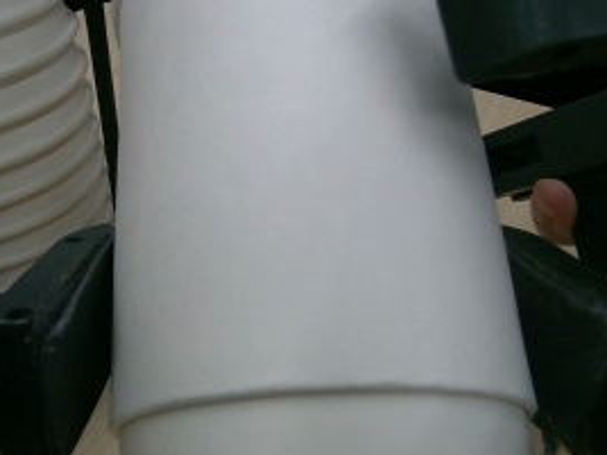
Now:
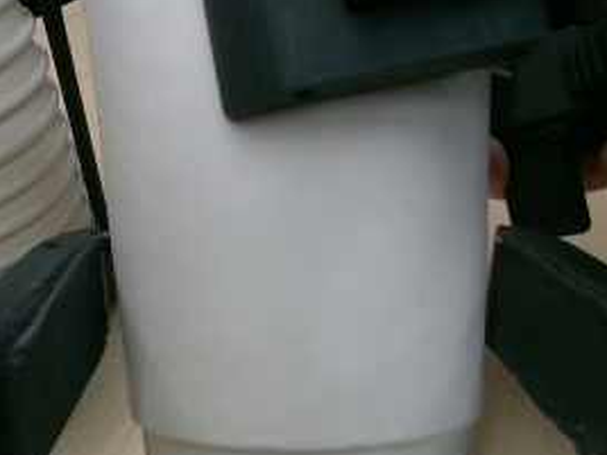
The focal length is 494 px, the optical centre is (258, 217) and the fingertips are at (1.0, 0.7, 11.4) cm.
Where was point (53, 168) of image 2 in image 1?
[84, 164]
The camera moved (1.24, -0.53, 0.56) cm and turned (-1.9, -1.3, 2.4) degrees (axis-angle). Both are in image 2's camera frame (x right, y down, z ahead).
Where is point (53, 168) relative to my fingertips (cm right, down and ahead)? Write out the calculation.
Same point in image 1: (84, 164)
Lens distortion: small
Without the rotation = (84, 164) rotated by (1.9, 1.3, -2.4) degrees = (93, 155)
Parallax in x = 93 − 53 = 40 px
Pixels from centre = 93 − 258 = -165 px
Depth = (focal length × move right − pixels from centre × move ahead) / parallax = (494 × 1.24 − (-165) × 0.56) / 40 = (612.56 − (-92.4)) / 40 = 704.96 / 40 = 17.6 cm
Right of the camera = (x − centre x) × depth / focal length = (53 − 258) × 17.6 / 494 = -7.3 cm
Down from the camera = (y − centre y) × depth / focal length = (168 − 217) × 17.6 / 494 = -1.7 cm
From the fingertips = (right, down, depth) − fingertips = (-7.3, -1.7, 17.6) − (1.0, 0.7, 11.4) = (-8.3, -2.4, 6.2) cm
Between the fingers? no
